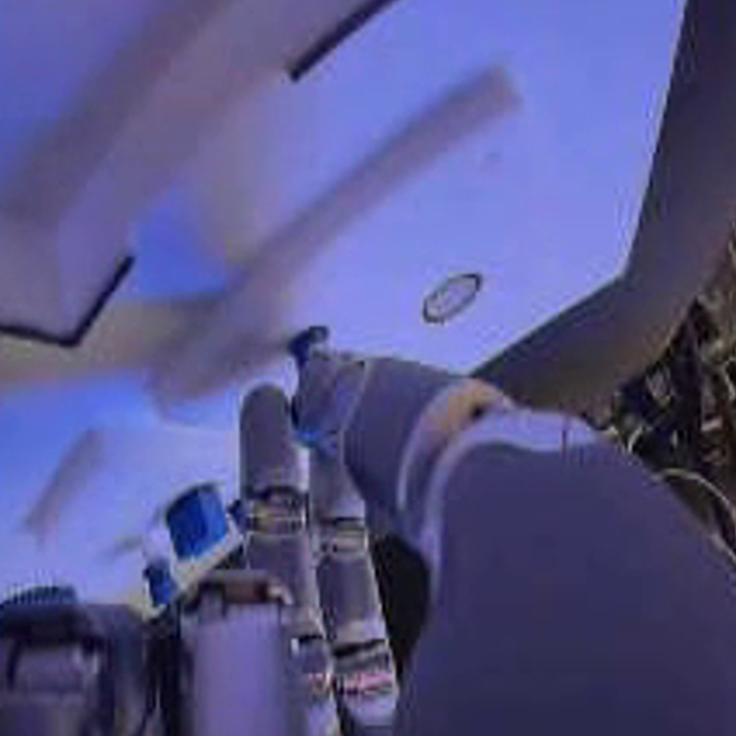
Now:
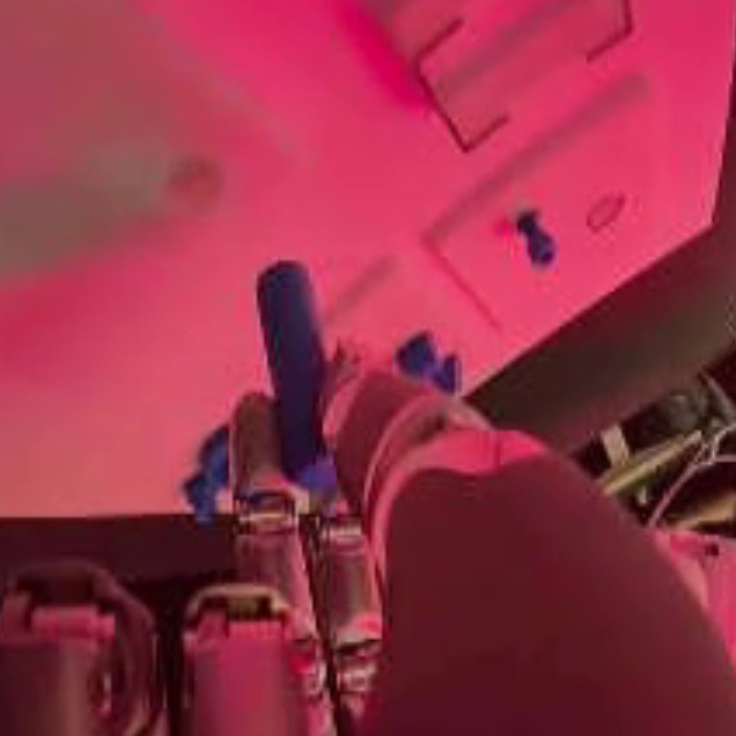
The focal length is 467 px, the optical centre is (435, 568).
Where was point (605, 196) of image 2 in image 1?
[449, 280]
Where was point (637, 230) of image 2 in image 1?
[515, 300]
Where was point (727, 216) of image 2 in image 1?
[644, 265]
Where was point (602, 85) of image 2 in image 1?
[413, 114]
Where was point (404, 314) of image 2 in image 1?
[162, 475]
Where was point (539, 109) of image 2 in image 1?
[281, 183]
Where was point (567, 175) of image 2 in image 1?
[371, 268]
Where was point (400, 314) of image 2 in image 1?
[157, 476]
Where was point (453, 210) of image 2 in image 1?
[177, 358]
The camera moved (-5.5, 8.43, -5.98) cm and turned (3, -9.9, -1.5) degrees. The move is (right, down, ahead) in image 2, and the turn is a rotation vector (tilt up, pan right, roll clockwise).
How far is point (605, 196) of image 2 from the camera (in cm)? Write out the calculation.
Match in image 1: (449, 280)
Lens distortion: too large to triangulate
Depth by eye ≈ 20.0 cm
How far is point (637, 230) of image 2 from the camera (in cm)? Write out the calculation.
Match in image 1: (515, 300)
Lens distortion: too large to triangulate
Depth by eye ≈ 24.2 cm
